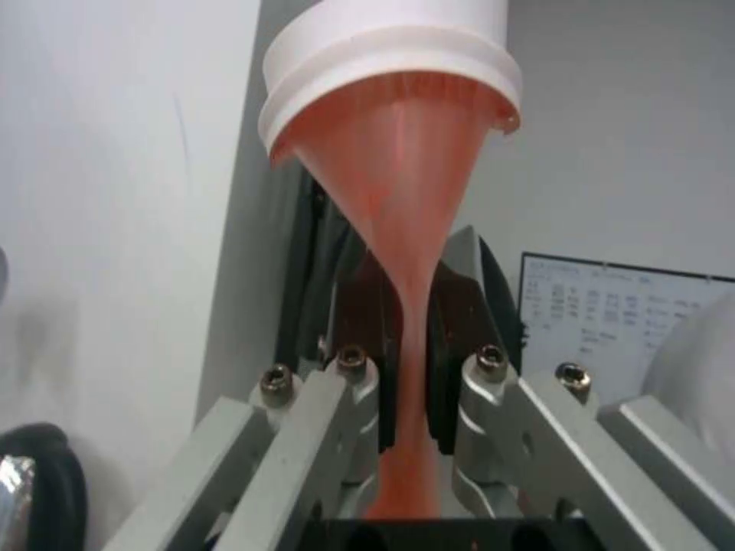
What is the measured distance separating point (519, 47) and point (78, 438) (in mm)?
3057

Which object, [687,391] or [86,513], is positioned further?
[687,391]

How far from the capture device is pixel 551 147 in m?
2.606

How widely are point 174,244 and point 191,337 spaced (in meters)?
0.136

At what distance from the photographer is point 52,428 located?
24.27 inches

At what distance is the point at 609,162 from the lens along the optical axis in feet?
8.217

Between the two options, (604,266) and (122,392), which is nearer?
(122,392)

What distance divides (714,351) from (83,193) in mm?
1345

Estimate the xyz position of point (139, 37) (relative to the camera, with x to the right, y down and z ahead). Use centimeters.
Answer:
(-46.9, -36.6, 75.1)

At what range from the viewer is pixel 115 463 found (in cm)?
67.6

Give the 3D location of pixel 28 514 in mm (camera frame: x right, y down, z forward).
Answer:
(-516, 272, 559)

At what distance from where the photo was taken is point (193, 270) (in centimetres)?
67.2

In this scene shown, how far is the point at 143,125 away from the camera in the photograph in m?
0.729

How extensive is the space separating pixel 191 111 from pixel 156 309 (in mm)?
289

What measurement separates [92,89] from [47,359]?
0.423 meters

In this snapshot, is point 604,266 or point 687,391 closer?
point 687,391

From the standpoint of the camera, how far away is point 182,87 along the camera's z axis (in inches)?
28.18

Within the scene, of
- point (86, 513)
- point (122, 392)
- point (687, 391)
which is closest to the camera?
point (86, 513)

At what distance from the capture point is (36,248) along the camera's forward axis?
764 millimetres

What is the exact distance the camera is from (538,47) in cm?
274.0

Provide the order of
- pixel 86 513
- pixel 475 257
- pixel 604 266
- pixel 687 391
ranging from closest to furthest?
pixel 86 513
pixel 687 391
pixel 475 257
pixel 604 266

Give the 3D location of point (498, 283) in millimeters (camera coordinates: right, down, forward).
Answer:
(517, 25, 1492)

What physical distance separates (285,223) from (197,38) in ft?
1.098
